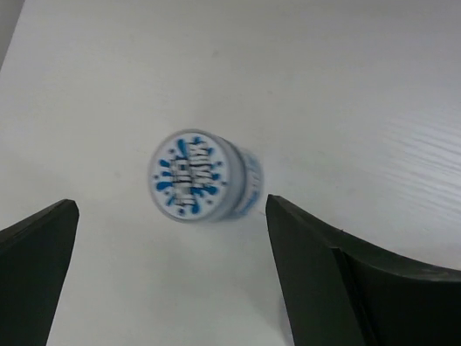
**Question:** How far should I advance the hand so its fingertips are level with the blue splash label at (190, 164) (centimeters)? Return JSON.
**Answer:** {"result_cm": 6.6}

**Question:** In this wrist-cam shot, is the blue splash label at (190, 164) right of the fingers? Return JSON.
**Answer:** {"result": true}

